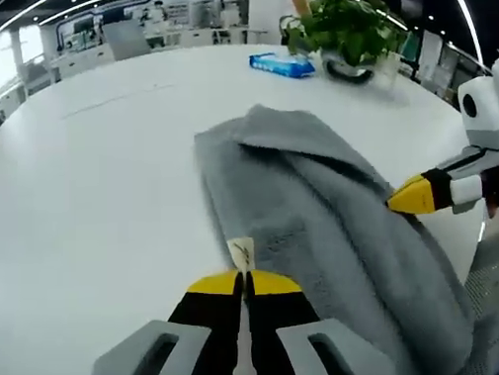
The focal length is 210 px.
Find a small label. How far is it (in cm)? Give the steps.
Position in the image: (241, 246)
Endpoints: (240, 237), (243, 272)
Span in pixels = √((243 − 240)² + (272 − 237)²) = 35 px
Actual span ≈ 2.3 cm
Distance from the camera = focal length × actual span / span in pixels = 210 × 2.3 / 35 = 13.8 cm
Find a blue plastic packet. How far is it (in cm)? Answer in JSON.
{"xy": [293, 66], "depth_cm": 46.4}
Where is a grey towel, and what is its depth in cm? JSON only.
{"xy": [289, 185], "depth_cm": 17.2}
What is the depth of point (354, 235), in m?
0.136
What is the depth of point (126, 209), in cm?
17.0
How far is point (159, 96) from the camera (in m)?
0.360
